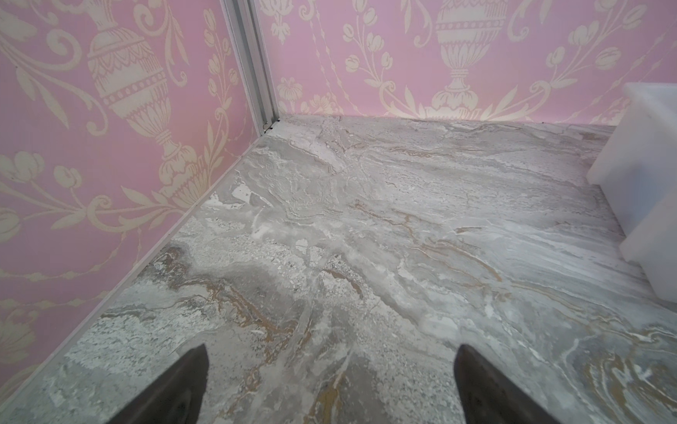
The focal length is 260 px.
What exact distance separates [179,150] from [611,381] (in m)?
0.436

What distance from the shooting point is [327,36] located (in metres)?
0.399

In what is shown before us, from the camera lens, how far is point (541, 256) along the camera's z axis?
0.687 feet

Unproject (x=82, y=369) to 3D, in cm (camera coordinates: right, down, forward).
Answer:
(-17.3, 9.9, 17.0)

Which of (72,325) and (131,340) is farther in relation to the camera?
(72,325)

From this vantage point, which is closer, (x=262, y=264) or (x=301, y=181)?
(x=262, y=264)

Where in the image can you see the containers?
(663, 176)

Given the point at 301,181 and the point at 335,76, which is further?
the point at 335,76

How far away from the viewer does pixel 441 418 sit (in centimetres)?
14.1

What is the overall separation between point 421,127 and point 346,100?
147 millimetres

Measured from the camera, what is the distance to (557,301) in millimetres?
182

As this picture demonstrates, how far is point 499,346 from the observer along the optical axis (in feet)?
0.541

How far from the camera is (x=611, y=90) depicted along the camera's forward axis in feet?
1.141

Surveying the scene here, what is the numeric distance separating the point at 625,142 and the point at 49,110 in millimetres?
476

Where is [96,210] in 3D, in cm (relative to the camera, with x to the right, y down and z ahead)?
(-24.0, -0.2, 24.9)

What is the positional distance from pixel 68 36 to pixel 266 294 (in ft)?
0.870

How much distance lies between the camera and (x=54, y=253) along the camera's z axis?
0.221m

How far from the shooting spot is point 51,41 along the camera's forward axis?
0.666 ft
